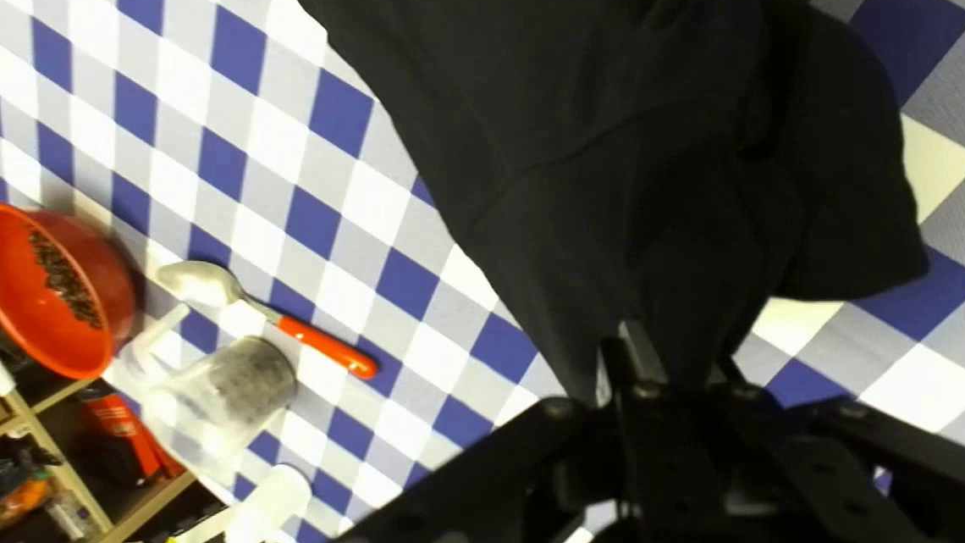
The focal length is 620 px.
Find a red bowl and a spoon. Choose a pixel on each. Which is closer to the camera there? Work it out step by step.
Red bowl: at (69, 346), depth: about 59.4 cm
Spoon: at (201, 283), depth: about 51.6 cm
Compare the depths: 51.6 < 59.4
Answer: spoon
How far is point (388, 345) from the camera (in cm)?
48.7
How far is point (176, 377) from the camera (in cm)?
48.2
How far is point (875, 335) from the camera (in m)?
0.332
